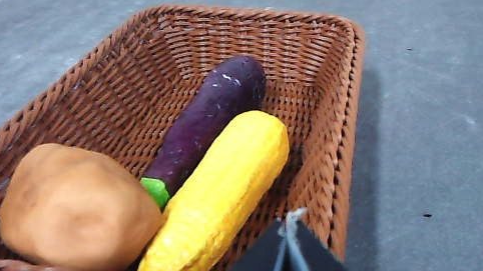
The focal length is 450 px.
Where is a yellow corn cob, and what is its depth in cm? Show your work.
Pixel: (207, 212)
Endpoints: (185, 182), (243, 221)
Apparent span = sqrt((243 - 185)^2 + (221 - 182)^2) = 70 px
Physical span: about 3.7 cm
Depth = focal length * physical span / apparent span = 450 * 3.7 / 70 = 23.8 cm
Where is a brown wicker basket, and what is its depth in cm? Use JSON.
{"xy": [114, 105], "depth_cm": 32.4}
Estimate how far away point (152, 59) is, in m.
0.375
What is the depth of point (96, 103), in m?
0.309
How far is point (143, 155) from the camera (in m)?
0.316
